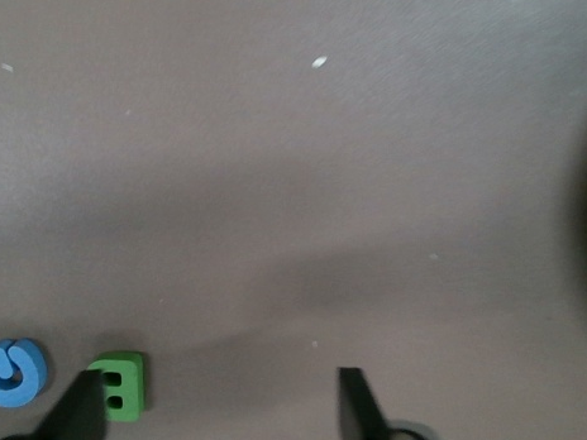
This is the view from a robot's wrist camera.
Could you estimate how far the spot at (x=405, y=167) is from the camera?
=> 21.3 cm
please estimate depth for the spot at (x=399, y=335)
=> 22.8 cm
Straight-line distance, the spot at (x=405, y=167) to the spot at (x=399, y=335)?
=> 7.7 cm
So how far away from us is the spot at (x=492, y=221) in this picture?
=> 21.9 cm
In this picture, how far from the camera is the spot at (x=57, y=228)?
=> 21.4 cm
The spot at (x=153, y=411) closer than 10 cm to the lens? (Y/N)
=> N
